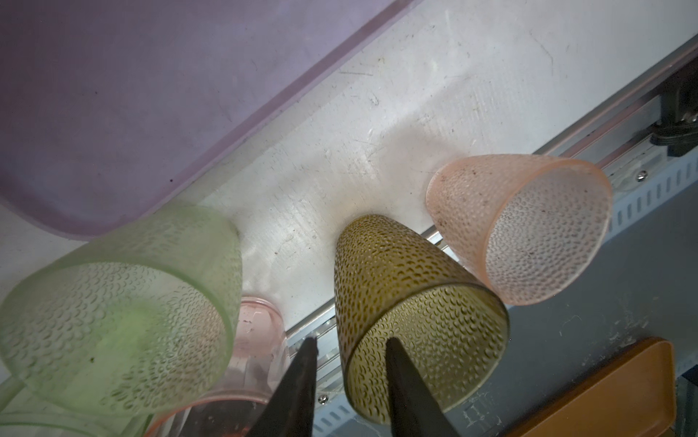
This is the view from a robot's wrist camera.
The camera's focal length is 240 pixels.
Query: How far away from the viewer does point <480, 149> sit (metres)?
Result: 0.184 metres
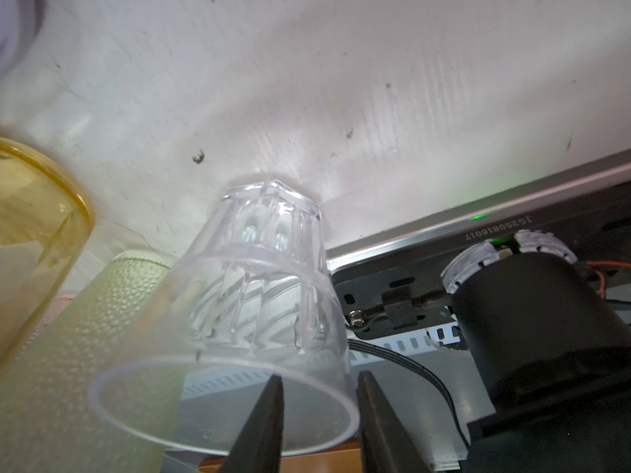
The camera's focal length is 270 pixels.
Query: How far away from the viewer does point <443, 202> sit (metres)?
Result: 0.138 metres
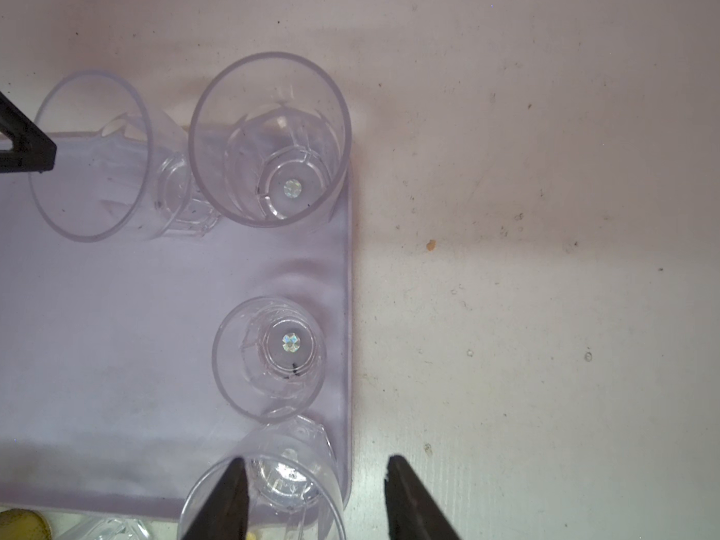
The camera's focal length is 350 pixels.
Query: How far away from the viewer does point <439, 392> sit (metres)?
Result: 0.254 metres
